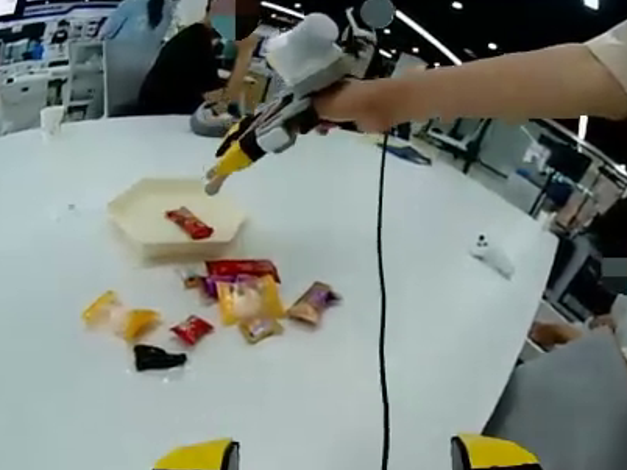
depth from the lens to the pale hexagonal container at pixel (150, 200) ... 49.2 cm.
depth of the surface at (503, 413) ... 33.8 cm.
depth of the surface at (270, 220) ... 55.7 cm.
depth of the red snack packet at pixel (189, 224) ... 44.7 cm.
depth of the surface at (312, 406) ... 27.4 cm.
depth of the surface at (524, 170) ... 408.8 cm.
